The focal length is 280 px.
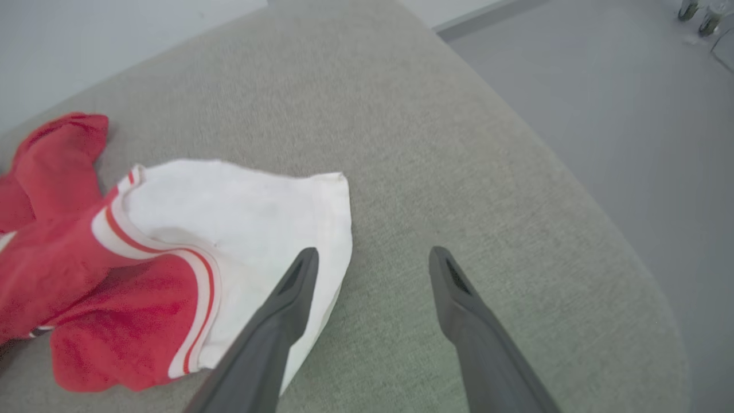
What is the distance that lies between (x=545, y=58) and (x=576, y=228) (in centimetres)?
61.2

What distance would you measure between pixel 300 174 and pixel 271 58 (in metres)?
0.14

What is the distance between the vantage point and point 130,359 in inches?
5.52

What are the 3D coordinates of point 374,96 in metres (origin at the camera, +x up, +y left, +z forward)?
(0.084, -0.007, 0.218)

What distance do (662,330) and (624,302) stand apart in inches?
0.86

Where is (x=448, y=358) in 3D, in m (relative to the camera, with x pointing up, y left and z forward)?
(-0.077, -0.042, 0.141)

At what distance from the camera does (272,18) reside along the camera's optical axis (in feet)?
0.99

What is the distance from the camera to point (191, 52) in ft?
0.96

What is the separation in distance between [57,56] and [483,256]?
617 millimetres

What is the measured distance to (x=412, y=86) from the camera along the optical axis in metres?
0.22

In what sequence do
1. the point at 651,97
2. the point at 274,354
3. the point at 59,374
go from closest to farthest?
the point at 274,354
the point at 59,374
the point at 651,97

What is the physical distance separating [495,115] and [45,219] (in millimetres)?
296

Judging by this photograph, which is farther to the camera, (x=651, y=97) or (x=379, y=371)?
(x=651, y=97)

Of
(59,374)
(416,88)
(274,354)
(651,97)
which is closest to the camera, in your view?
(274,354)

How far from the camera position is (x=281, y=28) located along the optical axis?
0.29 m

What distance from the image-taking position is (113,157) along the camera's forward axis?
0.758 feet

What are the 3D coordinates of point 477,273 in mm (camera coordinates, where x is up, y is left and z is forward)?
(-37, -61, 153)

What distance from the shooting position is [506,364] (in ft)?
0.21

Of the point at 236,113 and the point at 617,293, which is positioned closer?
the point at 617,293

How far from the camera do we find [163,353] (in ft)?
0.47

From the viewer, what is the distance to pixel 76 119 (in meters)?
0.21

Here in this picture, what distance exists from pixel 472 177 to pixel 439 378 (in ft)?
0.38

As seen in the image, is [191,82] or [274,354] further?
[191,82]
